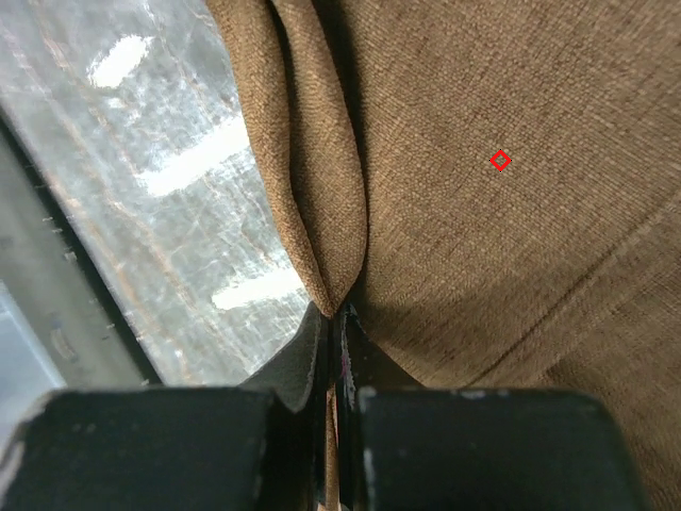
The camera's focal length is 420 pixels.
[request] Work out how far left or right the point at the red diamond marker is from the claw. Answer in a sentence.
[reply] Centering the tool tip on the point at the red diamond marker calls for a sideways translation of 4.3 cm to the right.
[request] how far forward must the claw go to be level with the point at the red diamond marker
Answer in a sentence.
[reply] The axial distance from the jaws to the point at the red diamond marker is 0.5 cm.
